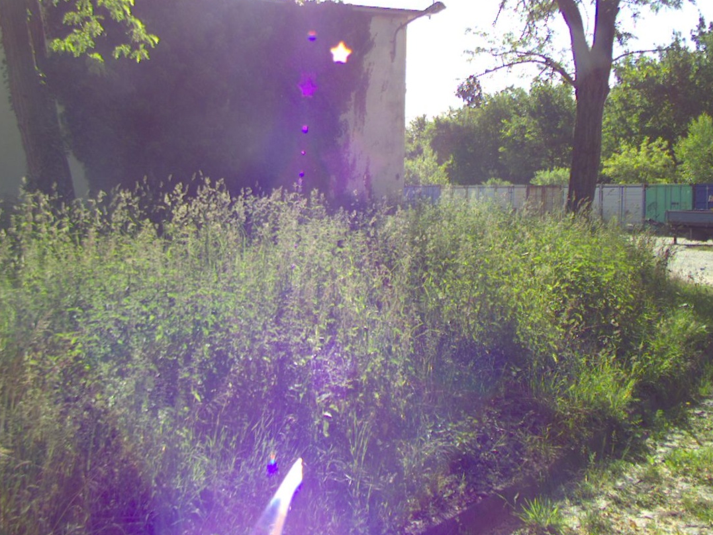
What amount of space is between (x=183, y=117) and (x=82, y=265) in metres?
7.86

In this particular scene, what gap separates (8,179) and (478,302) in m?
8.42

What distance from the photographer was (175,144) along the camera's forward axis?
462 inches

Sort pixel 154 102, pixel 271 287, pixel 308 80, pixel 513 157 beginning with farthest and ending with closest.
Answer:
1. pixel 513 157
2. pixel 308 80
3. pixel 154 102
4. pixel 271 287

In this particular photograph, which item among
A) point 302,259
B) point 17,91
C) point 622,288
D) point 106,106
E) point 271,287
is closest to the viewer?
point 271,287

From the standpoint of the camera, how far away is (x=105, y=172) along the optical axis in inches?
438

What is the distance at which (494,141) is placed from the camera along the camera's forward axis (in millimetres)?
70502

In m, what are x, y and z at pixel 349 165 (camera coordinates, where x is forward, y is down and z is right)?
(14.56, -2.17, -0.18)

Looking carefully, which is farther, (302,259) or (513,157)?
(513,157)

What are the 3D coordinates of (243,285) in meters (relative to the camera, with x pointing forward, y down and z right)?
(4.66, 0.12, -0.81)

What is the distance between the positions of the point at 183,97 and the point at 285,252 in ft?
24.1

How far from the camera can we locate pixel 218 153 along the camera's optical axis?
1212 centimetres

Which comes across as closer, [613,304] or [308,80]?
[613,304]

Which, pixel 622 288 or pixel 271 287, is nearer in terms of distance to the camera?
pixel 271 287

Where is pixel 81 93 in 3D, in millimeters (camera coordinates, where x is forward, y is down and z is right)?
(10723, -2868, -4730)

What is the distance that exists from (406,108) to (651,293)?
8537 millimetres

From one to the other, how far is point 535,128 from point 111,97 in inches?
2157

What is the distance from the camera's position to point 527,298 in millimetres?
5646

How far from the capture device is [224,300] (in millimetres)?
4657

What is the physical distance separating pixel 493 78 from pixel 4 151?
30.0 ft

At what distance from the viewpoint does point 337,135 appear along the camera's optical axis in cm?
1419

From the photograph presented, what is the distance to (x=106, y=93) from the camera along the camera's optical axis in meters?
10.9

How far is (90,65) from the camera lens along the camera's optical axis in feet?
35.2
